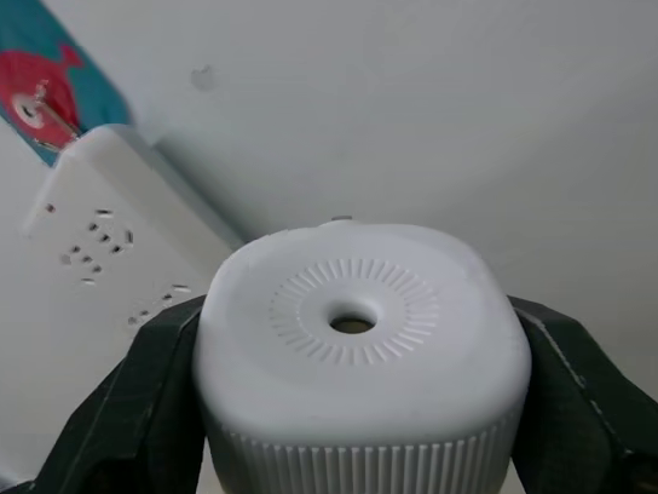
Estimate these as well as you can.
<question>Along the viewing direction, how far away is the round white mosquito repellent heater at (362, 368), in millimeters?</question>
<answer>I'd estimate 73 millimeters.</answer>
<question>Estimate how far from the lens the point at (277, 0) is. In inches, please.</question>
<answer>Approximately 6.1 inches.</answer>
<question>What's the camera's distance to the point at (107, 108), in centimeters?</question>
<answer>Somewhere near 20.6 centimeters.</answer>
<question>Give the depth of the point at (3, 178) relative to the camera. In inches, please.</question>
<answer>Roughly 10.5 inches from the viewpoint.</answer>
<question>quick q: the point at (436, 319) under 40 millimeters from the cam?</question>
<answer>No.</answer>
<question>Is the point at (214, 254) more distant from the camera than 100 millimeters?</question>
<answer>Yes.</answer>
